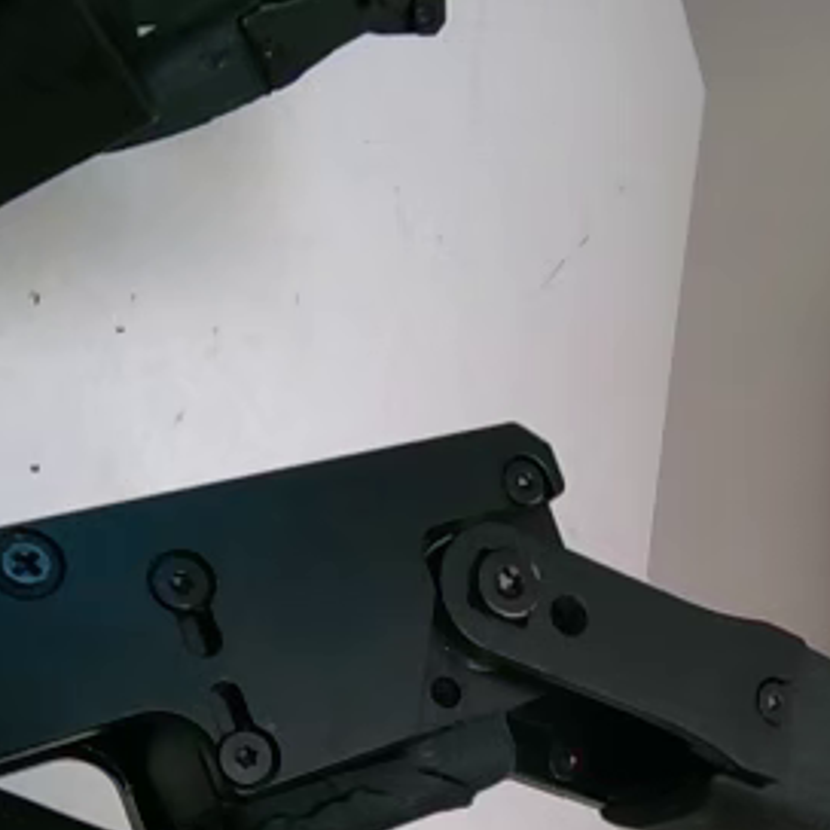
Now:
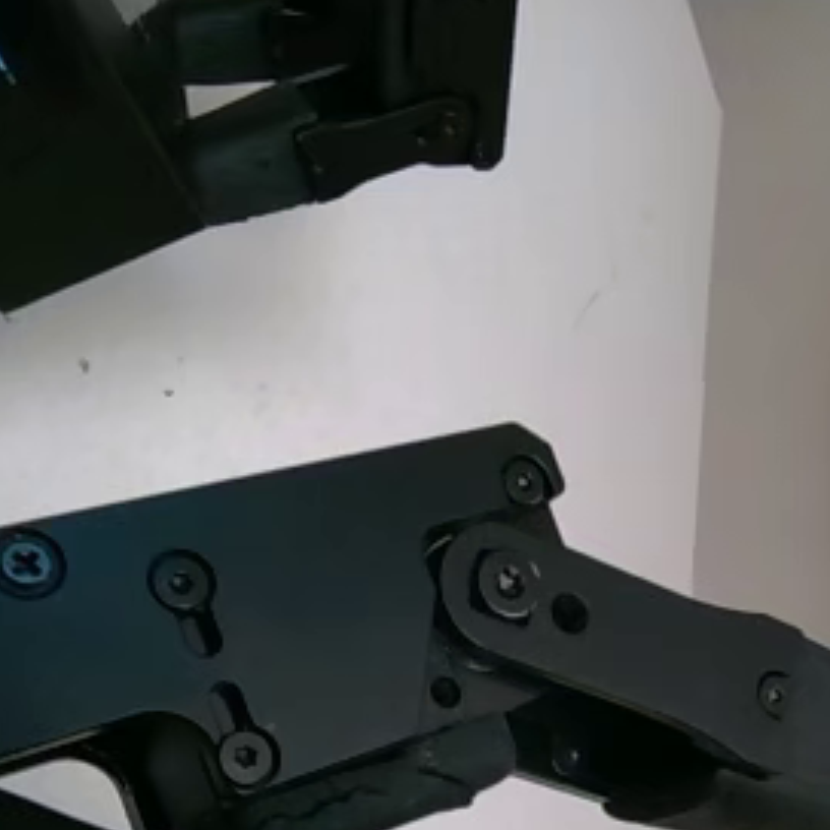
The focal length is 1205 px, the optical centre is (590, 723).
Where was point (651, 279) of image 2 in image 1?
[624, 251]
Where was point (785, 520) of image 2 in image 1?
[753, 499]
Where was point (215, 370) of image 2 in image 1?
[169, 310]
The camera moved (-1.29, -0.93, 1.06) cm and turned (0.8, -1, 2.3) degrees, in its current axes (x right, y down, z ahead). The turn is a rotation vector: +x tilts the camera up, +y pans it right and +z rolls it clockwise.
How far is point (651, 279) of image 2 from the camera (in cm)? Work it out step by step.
Same point in image 1: (624, 251)
Lens distortion: small
Without the rotation = (624, 251) rotated by (-0.8, 1, -2.3) degrees = (626, 269)
Disparity in x = 626 − 651 = -25 px
Pixels from centre = 626 − 590 = 36 px
Depth = (focal length × move right − pixels from centre × move ahead) ÷ disparity = (1205 × (-1.29) − 36 × 1.06) ÷ (-25) = (-1554.45 − 38.16) ÷ (-25) = -1592.61 ÷ (-25) = 63.7 cm
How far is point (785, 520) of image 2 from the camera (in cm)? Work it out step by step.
Same point in image 1: (753, 499)
Lens distortion: small
Without the rotation = (753, 499) rotated by (-0.8, 1, -2.3) degrees = (765, 509)
Disparity in x = 765 − 785 = -20 px
Pixels from centre = 765 − 590 = 175 px
Depth = (focal length × move right − pixels from centre × move ahead) ÷ disparity = (1205 × (-1.29) − 175 × 1.06) ÷ (-20) = (-1554.45 − 185.5) ÷ (-20) = -1739.95 ÷ (-20) = 87.0 cm
